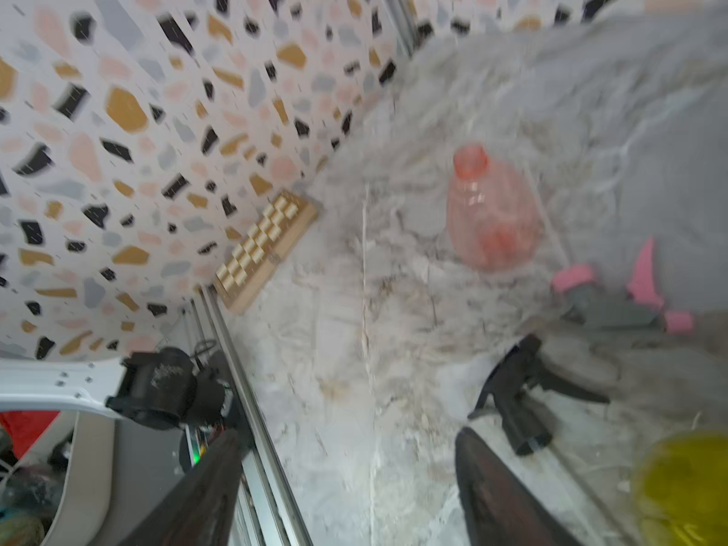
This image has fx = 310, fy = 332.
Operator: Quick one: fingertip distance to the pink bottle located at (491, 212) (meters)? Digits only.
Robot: 0.259
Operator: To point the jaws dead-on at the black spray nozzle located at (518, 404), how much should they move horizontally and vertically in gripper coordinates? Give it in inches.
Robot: right by 5.7; down by 4.8
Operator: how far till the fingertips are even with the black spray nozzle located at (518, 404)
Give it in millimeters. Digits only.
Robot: 124
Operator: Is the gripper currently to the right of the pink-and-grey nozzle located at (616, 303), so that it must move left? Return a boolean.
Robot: false
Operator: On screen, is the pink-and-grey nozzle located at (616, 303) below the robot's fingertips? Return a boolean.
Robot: false
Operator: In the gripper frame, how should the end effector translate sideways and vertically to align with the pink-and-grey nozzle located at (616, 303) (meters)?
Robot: right by 0.223; down by 0.049
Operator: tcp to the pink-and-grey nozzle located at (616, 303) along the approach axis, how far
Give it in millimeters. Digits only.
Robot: 157
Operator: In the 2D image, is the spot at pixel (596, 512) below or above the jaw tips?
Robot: below
